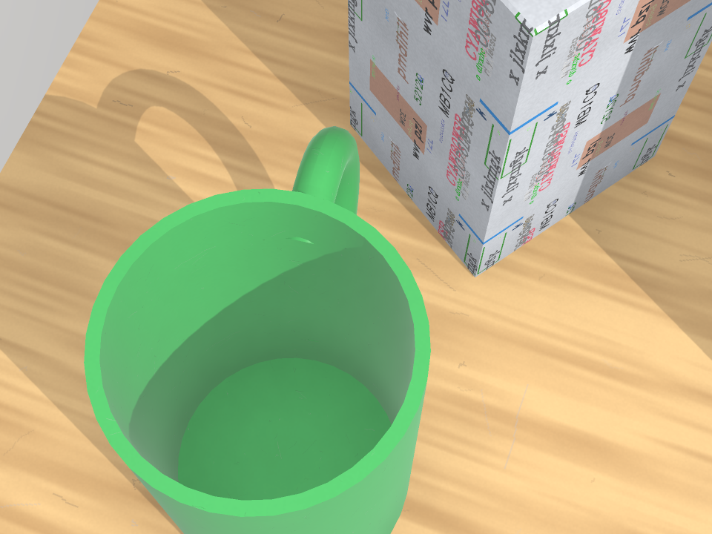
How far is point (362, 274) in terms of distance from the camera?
244 mm

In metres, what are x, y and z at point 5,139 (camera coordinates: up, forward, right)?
(0.086, 0.753, -0.236)

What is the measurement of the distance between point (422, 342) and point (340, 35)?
0.178 metres

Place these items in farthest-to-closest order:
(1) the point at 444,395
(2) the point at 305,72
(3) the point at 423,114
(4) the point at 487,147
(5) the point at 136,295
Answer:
(2) the point at 305,72 → (1) the point at 444,395 → (3) the point at 423,114 → (4) the point at 487,147 → (5) the point at 136,295

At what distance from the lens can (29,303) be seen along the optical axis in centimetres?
33.1

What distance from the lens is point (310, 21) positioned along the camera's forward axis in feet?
1.216

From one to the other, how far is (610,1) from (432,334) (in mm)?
126

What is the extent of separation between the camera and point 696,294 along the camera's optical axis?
0.331 m

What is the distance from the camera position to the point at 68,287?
13.13 inches

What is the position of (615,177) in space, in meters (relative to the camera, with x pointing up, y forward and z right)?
(0.027, 0.340, 0.079)

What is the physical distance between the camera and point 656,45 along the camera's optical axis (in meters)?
0.268

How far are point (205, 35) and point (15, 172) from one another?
76 millimetres

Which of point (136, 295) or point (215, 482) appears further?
point (215, 482)

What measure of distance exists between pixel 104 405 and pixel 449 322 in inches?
5.47

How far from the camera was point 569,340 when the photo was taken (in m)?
0.326

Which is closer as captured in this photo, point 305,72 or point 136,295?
point 136,295

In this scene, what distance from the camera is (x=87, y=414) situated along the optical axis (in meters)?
0.318
